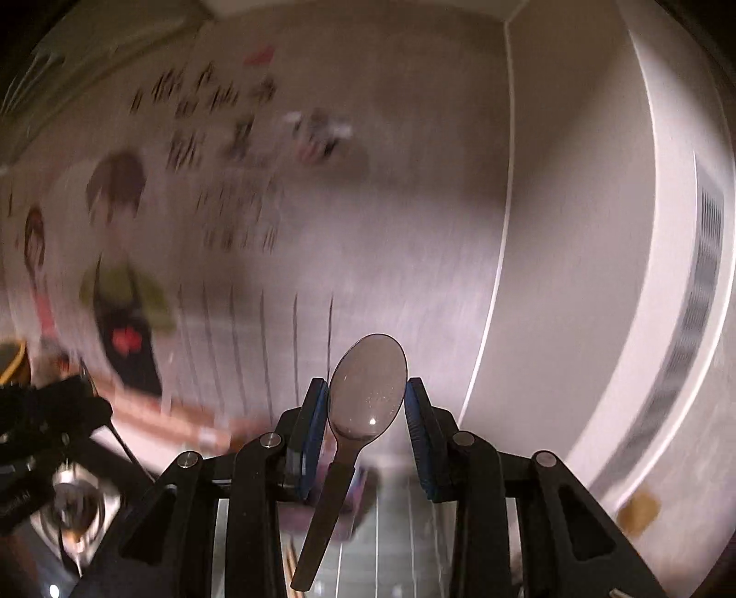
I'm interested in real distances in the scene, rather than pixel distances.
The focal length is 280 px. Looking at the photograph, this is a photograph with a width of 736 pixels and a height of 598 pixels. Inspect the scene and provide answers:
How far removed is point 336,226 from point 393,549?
0.423 meters

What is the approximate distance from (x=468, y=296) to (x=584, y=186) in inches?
7.26

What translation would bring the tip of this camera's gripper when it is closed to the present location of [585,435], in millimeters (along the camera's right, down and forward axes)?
(147, 46, 6)

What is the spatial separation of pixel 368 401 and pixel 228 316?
0.273 metres

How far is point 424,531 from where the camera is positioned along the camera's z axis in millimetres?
306

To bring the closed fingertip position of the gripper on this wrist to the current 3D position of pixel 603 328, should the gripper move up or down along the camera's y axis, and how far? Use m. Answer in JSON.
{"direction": "up", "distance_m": 0.027}

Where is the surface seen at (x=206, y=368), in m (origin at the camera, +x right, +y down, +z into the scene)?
(-0.227, 0.079, 0.351)

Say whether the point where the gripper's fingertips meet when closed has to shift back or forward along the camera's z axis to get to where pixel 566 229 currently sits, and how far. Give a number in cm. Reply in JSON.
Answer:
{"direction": "forward", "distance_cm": 4.0}

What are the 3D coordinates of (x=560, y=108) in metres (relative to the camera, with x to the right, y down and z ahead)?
(0.160, -0.169, 0.146)

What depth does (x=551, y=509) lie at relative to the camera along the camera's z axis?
0.150ft

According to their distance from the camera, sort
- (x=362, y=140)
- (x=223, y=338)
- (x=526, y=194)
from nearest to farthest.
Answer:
(x=526, y=194) → (x=362, y=140) → (x=223, y=338)

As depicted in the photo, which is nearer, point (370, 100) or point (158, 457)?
point (370, 100)

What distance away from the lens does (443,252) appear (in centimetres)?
28.9

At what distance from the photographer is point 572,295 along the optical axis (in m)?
0.163

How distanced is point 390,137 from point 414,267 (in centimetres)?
14.0

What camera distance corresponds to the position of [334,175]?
26.2 centimetres

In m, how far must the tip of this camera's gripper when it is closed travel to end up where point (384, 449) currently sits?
0.319

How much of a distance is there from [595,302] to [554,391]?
74 millimetres

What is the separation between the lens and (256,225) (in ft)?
0.921

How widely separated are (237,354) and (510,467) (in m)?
0.347

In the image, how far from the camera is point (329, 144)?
249mm

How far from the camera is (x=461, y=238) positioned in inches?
11.15

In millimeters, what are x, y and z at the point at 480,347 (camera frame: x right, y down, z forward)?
(139, 42, 328)

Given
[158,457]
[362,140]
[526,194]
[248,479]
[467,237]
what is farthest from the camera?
[158,457]

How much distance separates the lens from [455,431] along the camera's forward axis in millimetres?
83

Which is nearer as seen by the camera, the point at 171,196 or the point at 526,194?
the point at 526,194

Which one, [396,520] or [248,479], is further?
[396,520]
